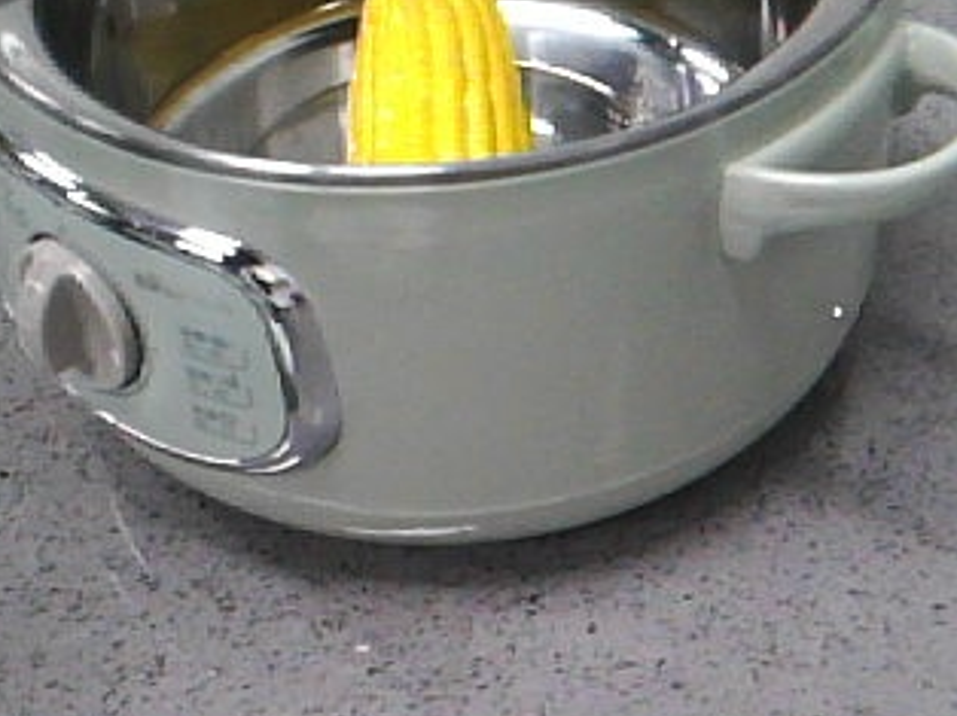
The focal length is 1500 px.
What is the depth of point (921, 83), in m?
0.352
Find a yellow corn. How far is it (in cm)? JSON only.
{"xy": [434, 89], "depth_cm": 39.8}
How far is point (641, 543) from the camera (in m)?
0.408
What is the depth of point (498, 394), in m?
0.343
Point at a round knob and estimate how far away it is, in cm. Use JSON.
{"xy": [77, 324], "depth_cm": 35.3}
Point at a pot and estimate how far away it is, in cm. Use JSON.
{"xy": [516, 345], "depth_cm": 33.3}
